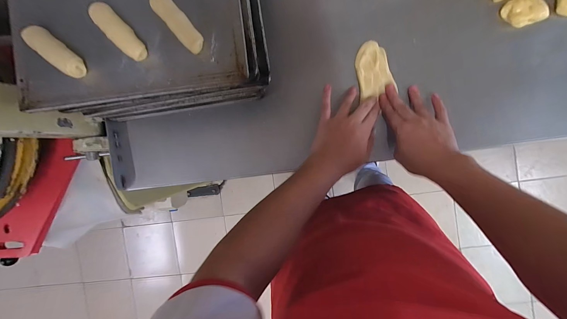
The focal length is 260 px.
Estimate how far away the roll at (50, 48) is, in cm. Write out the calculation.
Opposite edges: (24, 27), (84, 76)
Physical span: about 10.6 cm
Apparent span = sqrt((84 - 24)^2 + (76 - 27)^2) = 77 px
Distance from the camera = focal length * physical span / apparent span = 260 * 10.6 / 77 = 35.8 cm
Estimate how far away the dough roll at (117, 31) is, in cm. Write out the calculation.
Opposite edges: (91, 3), (145, 59)
Physical span: about 10.4 cm
Apparent span = sqrt((145 - 91)^2 + (59 - 3)^2) = 78 px
Distance from the camera = focal length * physical span / apparent span = 260 * 10.4 / 78 = 34.7 cm
